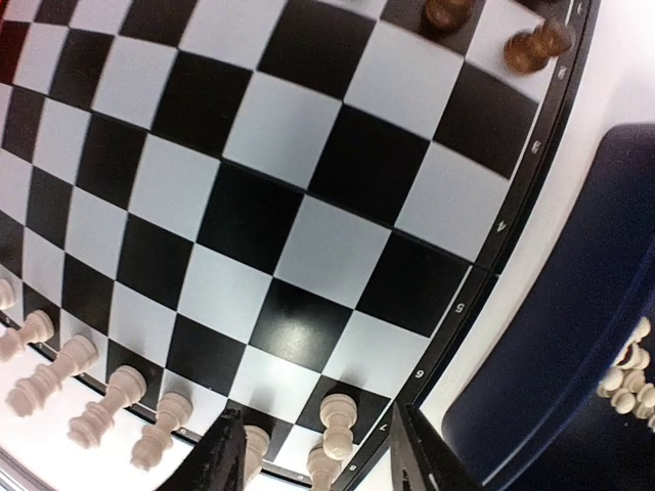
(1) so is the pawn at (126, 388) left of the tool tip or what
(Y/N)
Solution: Y
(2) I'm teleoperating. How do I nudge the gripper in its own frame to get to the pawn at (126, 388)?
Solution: left: 8.6 cm, down: 2.9 cm and forward: 3.1 cm
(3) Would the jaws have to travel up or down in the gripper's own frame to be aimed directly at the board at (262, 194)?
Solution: up
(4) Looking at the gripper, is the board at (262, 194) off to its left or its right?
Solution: left
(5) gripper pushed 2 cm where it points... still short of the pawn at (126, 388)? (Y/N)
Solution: Y
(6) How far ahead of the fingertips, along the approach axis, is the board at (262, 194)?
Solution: 5.3 cm
